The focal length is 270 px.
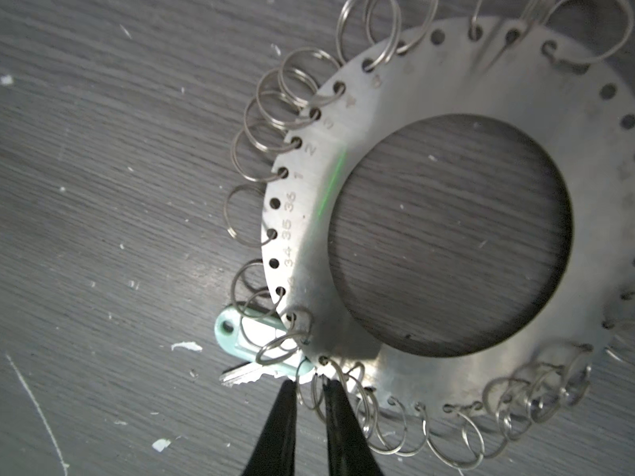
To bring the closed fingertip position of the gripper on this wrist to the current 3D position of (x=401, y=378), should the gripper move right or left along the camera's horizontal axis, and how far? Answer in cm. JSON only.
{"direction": "right", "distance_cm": 3.9}

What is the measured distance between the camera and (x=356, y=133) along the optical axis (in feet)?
0.328

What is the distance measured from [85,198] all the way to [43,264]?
4.3cm

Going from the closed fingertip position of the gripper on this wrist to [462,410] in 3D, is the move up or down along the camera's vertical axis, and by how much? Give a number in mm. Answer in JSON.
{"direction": "down", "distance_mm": 20}

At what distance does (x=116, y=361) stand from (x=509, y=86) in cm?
20.5

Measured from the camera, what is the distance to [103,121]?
0.112 m

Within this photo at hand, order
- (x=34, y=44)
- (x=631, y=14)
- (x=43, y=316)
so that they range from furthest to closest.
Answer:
(x=43, y=316), (x=34, y=44), (x=631, y=14)

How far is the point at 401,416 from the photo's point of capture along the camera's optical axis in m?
0.121

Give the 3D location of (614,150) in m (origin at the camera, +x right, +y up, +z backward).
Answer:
(0.100, 0.028, -0.092)

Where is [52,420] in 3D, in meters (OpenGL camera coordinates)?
(-0.151, -0.098, -0.148)

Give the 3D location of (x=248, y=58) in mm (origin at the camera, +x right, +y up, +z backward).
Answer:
(-26, 64, -101)

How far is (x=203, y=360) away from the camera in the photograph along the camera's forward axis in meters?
0.128

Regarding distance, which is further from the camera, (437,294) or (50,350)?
(50,350)

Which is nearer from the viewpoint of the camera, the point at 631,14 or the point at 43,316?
the point at 631,14

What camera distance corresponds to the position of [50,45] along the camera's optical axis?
0.109m

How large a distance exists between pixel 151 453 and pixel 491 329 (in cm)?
18.2

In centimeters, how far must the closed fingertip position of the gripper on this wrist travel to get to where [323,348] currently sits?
2.3

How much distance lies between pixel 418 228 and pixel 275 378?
91mm

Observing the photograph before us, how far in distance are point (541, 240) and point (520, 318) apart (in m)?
0.030

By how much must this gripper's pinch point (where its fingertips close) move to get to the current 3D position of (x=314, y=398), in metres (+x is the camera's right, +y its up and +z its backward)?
(0.001, -0.018, -0.028)

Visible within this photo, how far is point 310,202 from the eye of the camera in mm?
105

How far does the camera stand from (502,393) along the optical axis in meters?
0.113

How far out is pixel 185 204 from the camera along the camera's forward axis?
115mm

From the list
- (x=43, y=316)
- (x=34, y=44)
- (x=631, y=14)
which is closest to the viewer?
(x=631, y=14)

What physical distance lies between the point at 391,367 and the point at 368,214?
0.063m

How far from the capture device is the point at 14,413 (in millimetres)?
151
